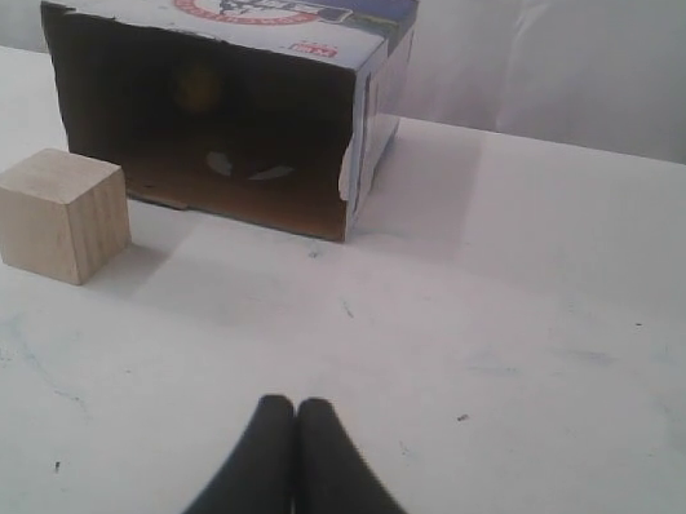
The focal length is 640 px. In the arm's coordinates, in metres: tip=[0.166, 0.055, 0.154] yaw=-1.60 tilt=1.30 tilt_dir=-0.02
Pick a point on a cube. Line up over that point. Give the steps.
Cube: pixel (60, 203)
Going straight down, the gripper lands: below the image
Error right in the image ≈ -0.139 m
Error up in the image ≈ 0.260 m
Image right, in the arm's axes = (cos(yaw), sin(yaw)) = (cos(-1.60), sin(-1.60)) = (-0.029, -1.000)
Image up, in the arm's axes = (-sin(yaw), cos(yaw)) = (1.000, -0.029)
Move = error right × image right + error up × image up = -0.139 × (-0.029, -1.000) + 0.260 × (1.000, -0.029) = (0.264, 0.131) m
New position = tip + move = (0.166, 0.055) + (0.264, 0.131) = (0.430, 0.186) m
Distance to move = √(0.264² + 0.131²) = 0.295 m
Lined up already (within 0.02 m)? 0.295 ≥ 0.02, so no
